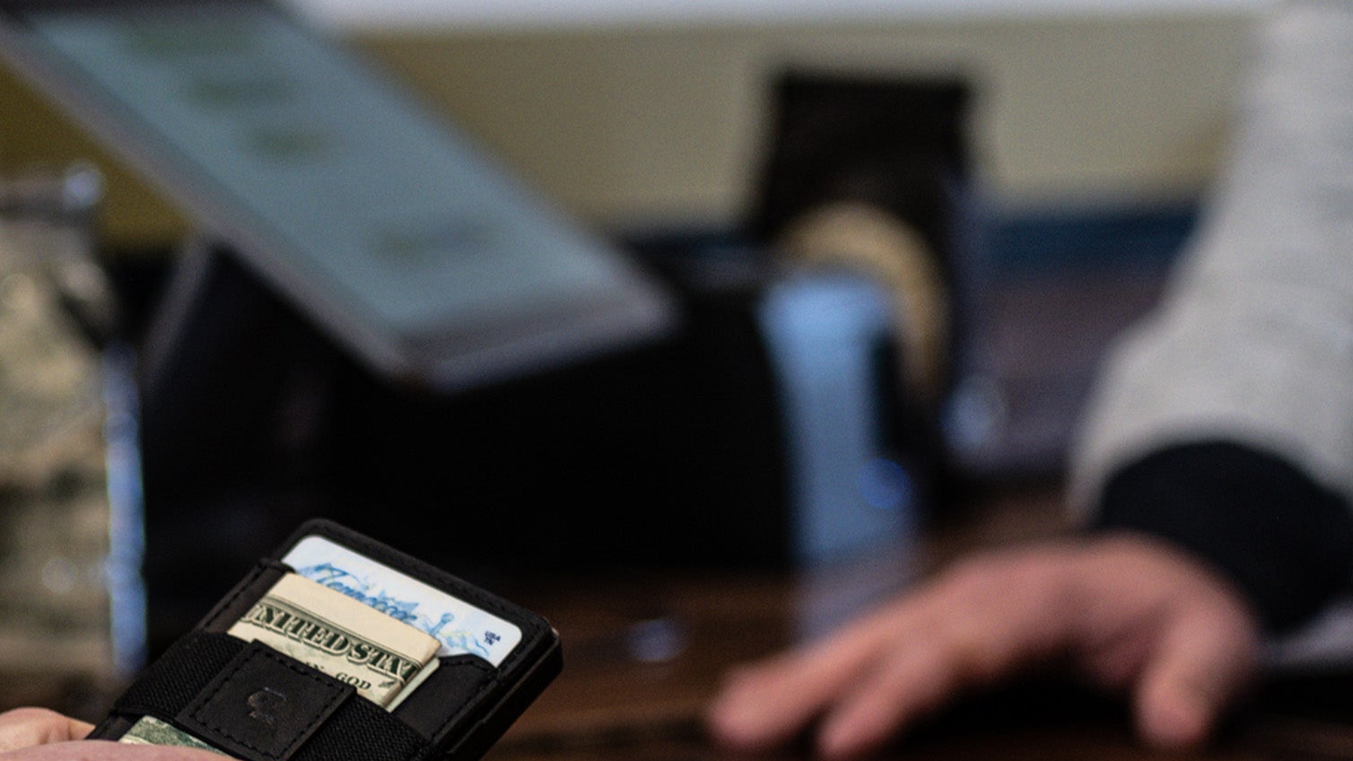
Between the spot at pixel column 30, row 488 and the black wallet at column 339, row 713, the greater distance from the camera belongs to the spot at pixel column 30, row 488.
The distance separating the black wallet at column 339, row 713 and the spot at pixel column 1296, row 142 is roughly 0.82 m.
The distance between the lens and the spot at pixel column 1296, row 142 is 1.59 m.
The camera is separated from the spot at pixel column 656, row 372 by 1.78 m.
